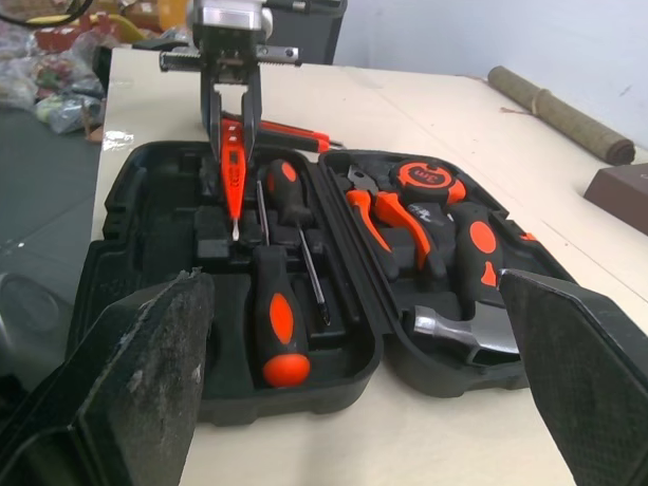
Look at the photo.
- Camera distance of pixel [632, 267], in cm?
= 34.6
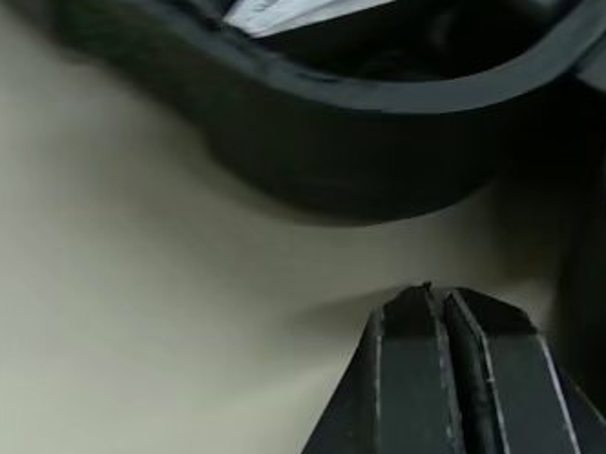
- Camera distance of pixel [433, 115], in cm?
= 8.0
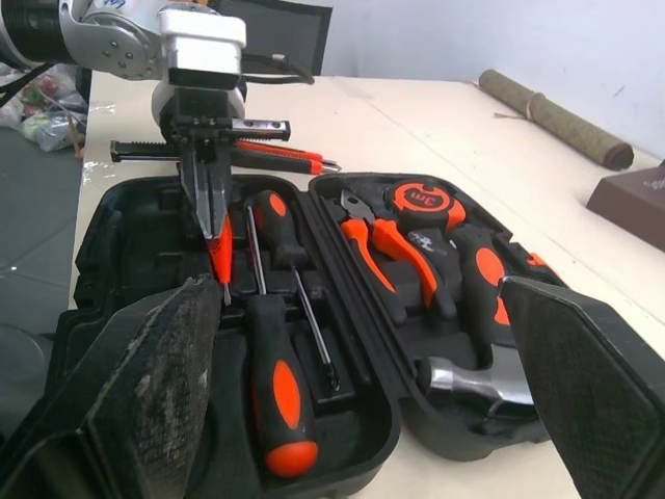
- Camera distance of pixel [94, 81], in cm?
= 52.4
